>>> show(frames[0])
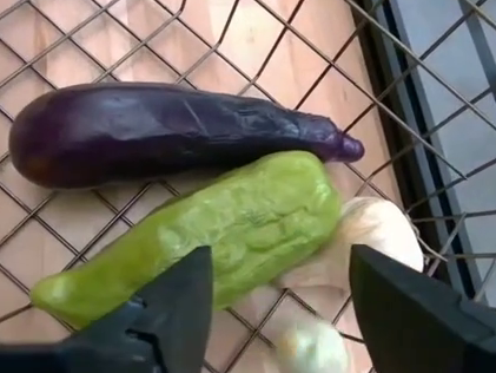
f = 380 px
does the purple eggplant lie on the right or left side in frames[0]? left
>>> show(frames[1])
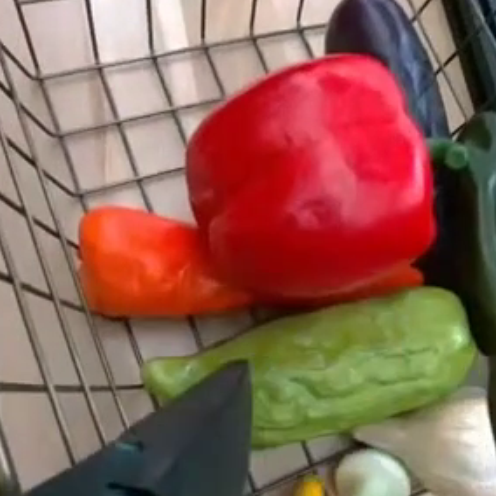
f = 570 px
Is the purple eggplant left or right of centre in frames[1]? right
